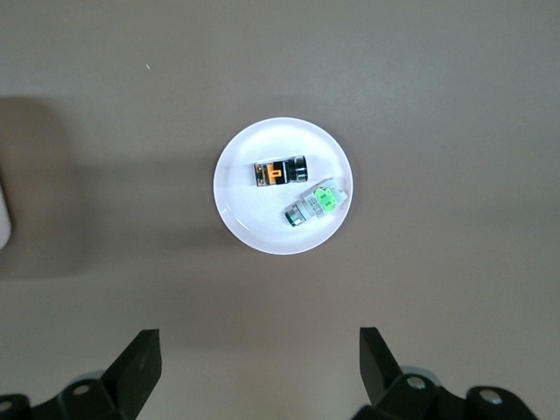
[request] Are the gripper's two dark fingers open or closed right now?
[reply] They are open, with a wide gap between them.
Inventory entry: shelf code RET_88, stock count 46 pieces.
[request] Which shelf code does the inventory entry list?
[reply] RET_88
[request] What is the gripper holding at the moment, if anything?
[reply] Nothing
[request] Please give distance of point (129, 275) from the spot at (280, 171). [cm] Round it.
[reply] 28 cm
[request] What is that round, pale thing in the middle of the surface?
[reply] It is a plate.
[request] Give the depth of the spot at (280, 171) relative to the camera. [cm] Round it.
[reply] 43 cm
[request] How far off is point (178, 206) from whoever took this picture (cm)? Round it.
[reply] 47 cm
